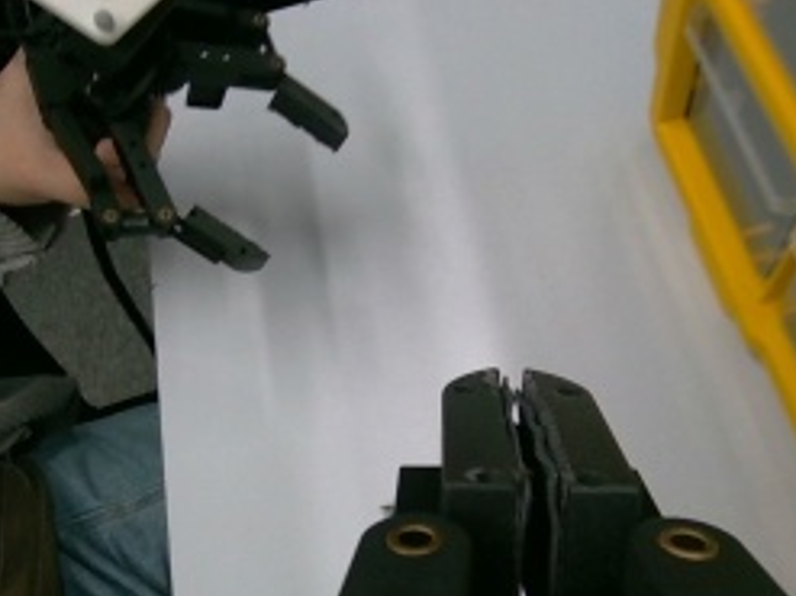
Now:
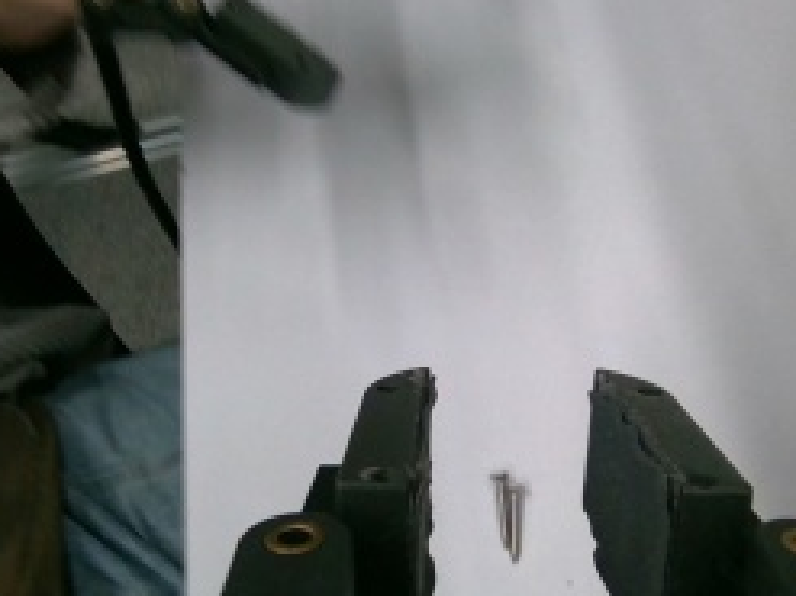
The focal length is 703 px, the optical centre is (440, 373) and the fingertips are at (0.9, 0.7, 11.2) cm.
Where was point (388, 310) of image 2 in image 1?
[309, 397]
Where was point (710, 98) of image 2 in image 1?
[529, 237]
